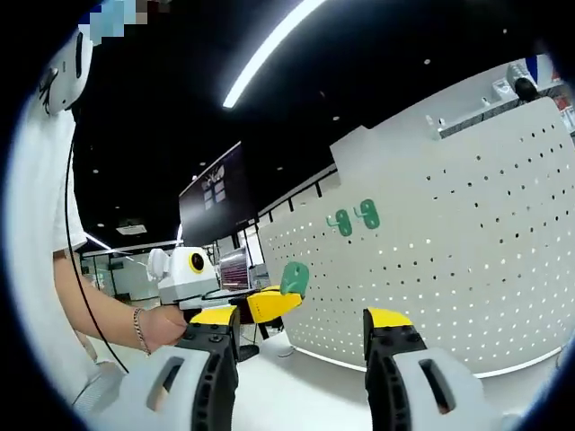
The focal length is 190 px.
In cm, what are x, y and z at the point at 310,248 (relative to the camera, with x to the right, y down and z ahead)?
(2.3, 5.4, 37.8)

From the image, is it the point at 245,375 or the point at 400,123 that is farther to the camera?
the point at 400,123

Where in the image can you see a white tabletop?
(305,395)

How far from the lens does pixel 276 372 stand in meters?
0.36

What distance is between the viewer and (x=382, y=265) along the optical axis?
0.26m

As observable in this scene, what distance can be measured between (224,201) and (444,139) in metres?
0.77

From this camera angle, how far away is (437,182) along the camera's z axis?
18.9 centimetres

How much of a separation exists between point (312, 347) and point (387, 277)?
301 millimetres

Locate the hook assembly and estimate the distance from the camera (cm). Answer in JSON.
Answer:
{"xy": [294, 277], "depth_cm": 17.4}

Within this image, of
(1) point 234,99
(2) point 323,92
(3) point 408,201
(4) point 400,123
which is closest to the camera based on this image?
(3) point 408,201

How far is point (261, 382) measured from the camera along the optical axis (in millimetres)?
319

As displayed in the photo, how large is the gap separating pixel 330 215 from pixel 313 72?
7.530 feet

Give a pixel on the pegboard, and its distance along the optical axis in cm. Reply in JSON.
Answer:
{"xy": [449, 242], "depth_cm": 18.4}

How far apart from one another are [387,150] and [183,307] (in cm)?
292.1

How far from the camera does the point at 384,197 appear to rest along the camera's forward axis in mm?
252

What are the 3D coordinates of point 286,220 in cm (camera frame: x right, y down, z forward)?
(-2.8, -0.2, 42.9)

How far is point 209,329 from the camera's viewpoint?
0.246ft

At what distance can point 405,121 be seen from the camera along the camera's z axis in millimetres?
2155

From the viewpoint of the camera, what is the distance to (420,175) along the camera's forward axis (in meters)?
0.21

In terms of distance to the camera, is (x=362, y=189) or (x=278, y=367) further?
(x=278, y=367)
